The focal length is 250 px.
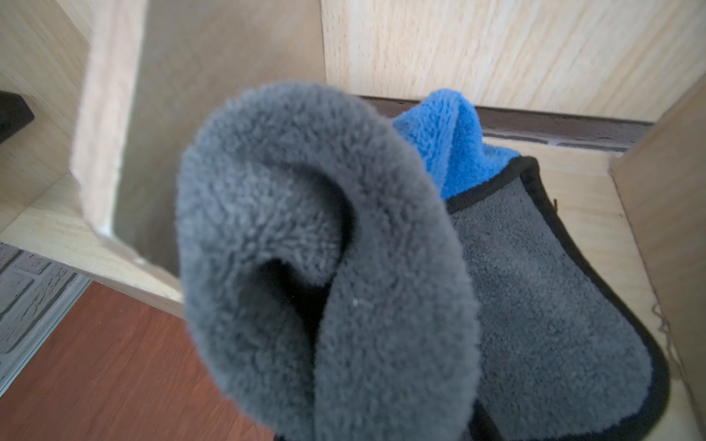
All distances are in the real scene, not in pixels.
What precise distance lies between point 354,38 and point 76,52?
22.2 centimetres

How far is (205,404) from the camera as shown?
31.8 centimetres

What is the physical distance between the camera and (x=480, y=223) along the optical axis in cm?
11.0

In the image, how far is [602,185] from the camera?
0.142 metres

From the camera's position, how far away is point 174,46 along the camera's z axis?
0.178 feet

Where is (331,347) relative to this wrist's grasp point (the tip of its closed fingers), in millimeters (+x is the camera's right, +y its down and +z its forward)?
(-3, -26, -44)

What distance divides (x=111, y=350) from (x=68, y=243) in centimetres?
30.3

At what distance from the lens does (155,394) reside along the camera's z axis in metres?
0.328

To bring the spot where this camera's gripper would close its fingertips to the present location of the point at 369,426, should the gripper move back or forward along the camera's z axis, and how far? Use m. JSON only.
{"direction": "back", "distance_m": 0.049}

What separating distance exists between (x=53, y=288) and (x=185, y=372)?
298 mm

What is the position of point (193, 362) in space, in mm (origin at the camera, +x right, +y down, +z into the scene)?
(-211, 189, 345)

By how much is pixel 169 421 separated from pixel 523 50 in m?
0.478

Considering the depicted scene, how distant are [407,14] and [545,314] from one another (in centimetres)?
13.4

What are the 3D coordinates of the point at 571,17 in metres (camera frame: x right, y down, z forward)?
(0.094, -0.078, 0.102)

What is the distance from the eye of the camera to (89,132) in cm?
4.9

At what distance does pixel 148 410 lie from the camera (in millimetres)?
319

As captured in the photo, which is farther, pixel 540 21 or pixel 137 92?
pixel 540 21

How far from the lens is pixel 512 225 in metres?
0.110

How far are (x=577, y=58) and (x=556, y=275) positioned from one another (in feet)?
0.302

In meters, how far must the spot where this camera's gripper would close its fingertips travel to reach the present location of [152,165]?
0.085

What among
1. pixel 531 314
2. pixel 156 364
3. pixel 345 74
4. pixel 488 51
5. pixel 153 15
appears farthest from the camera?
pixel 156 364

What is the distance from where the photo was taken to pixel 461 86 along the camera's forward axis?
13.3 centimetres

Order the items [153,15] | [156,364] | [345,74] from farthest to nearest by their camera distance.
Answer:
[156,364] > [345,74] > [153,15]

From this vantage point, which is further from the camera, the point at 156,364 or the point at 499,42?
the point at 156,364

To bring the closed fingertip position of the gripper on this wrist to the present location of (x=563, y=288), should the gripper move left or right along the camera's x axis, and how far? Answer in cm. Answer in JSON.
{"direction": "right", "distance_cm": 8.8}

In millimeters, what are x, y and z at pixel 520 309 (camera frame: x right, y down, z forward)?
(69, 33, 97)

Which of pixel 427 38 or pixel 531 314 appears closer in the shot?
pixel 531 314
